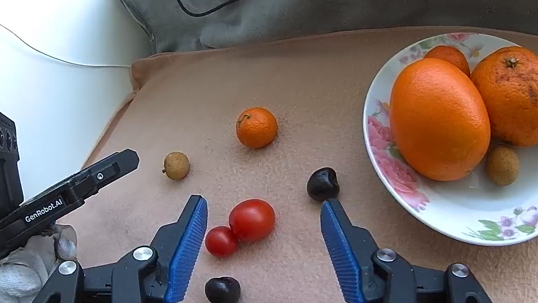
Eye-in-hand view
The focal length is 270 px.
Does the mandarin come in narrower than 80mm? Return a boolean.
true
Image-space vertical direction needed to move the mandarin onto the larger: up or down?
down
